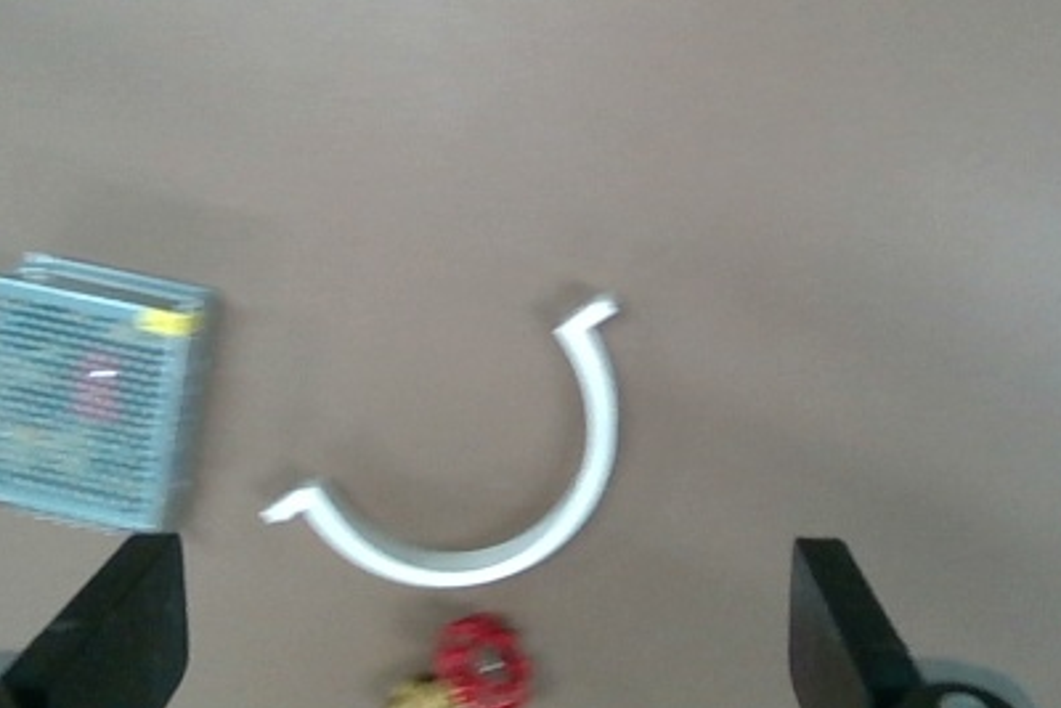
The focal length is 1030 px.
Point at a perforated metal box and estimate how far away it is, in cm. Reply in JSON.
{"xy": [86, 377], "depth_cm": 49.0}
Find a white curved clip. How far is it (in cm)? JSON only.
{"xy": [351, 536], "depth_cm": 50.4}
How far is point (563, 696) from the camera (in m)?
0.526
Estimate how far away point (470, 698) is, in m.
0.486
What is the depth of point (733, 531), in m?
0.513
